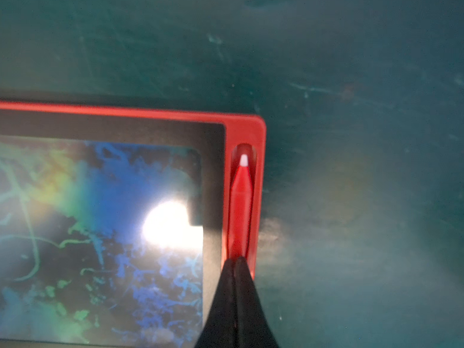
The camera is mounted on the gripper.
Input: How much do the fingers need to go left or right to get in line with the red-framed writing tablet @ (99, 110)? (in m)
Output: Left 0.049 metres
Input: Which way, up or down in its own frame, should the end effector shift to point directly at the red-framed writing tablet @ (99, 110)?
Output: Up
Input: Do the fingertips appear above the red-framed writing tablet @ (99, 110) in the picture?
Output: No
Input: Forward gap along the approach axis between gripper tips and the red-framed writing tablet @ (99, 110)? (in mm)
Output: Approx. 11 millimetres
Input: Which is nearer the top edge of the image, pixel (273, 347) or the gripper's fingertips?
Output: The gripper's fingertips
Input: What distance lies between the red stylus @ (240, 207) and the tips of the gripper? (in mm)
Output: Approx. 36 millimetres
